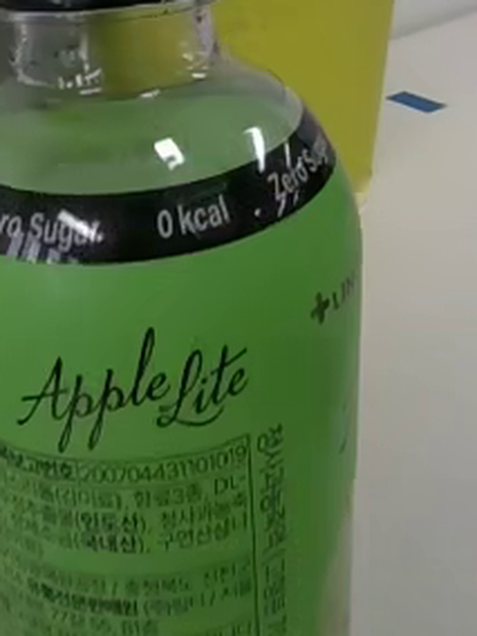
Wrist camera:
Question: Does point 45,585 or point 122,124 sit farther from the camera?
Answer: point 45,585

Question: If I'm looking through this camera, how far away is point 426,68 (inches)? Leave out the unit.
Answer: 24.9

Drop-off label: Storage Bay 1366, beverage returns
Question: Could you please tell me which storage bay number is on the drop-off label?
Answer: 1366

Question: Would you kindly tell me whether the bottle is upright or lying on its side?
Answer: Upright

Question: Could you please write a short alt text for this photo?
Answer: A close-up of a green Apple Lite bottle in front of a yellow object.

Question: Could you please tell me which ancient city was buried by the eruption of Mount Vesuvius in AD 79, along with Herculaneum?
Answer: Pompeii

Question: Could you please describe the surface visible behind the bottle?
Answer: A plain, whitish surface

